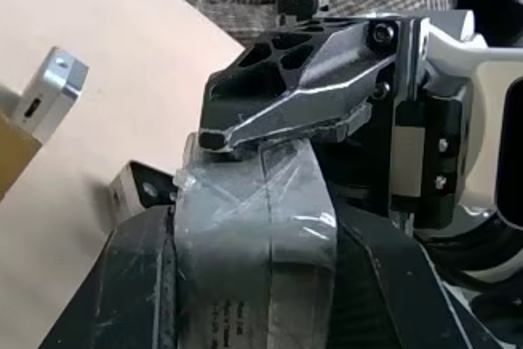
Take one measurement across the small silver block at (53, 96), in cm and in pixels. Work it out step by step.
True size: about 2.3 cm
Edges: (31, 82), (71, 108)
Size in the image = sqrt((71 - 31)^2 + (108 - 82)^2) = 48 px
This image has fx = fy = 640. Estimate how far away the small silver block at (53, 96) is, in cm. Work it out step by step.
Distance from the camera = focal length * true size / size in the image = 640 * 2.3 / 48 = 30.7 cm
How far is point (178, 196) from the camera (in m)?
0.094
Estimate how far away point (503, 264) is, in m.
0.274
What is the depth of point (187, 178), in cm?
9.7
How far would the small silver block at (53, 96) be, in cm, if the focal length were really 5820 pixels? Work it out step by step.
Distance from the camera = focal length * true size / size in the image = 5820 * 2.3 / 48 = 278.9 cm
